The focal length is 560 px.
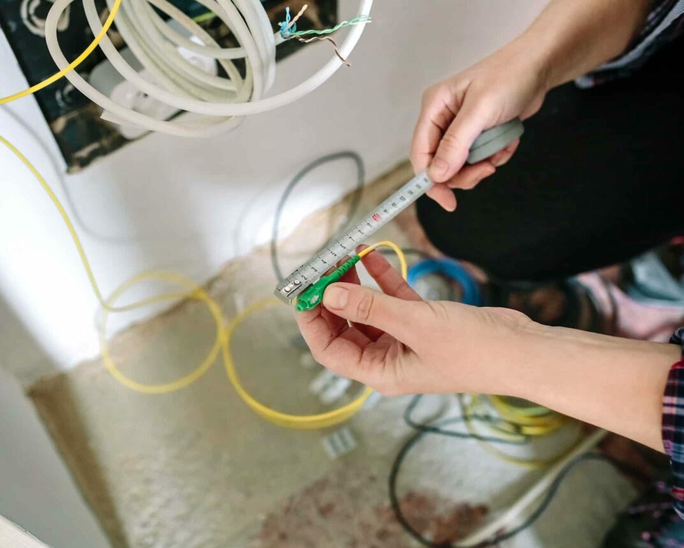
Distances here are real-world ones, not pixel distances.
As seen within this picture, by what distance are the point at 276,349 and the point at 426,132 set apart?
57cm

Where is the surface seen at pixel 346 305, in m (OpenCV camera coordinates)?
(0.00, 0.03, 0.56)

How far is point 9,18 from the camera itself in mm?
535

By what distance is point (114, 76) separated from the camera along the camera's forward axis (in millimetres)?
607

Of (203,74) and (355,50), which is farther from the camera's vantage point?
(355,50)

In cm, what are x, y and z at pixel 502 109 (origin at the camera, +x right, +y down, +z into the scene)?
(19, -20, 67)

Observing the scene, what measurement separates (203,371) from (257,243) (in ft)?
0.91

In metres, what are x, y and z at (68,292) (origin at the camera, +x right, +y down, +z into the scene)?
(-0.44, 0.03, 0.90)

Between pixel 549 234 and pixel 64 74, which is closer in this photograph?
pixel 64 74

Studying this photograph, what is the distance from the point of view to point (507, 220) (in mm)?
865

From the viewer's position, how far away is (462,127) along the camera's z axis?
2.11 ft

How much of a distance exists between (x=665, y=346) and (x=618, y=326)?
0.70 metres

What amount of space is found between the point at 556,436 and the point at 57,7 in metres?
1.03

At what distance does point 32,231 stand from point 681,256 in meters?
1.23

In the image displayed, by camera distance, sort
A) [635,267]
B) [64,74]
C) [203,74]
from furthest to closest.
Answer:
[635,267], [203,74], [64,74]

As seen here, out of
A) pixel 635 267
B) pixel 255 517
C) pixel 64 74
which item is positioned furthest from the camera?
pixel 635 267

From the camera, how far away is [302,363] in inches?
42.6

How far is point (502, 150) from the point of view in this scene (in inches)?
27.9

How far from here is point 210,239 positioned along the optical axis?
1.03 meters

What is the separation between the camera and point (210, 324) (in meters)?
1.10

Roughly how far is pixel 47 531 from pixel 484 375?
20.4 inches

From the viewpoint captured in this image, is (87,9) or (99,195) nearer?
(87,9)

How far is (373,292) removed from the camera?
56 centimetres
